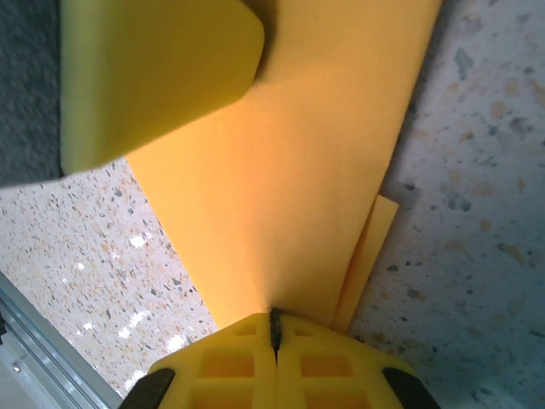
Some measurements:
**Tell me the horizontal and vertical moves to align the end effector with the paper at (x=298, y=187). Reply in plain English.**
Needs 4 millimetres right and 44 millimetres up to point at the paper at (x=298, y=187).

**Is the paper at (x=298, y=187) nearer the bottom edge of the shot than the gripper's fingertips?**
No.

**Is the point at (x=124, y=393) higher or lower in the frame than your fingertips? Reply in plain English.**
In the frame, the point at (x=124, y=393) appears lower than the fingertips.

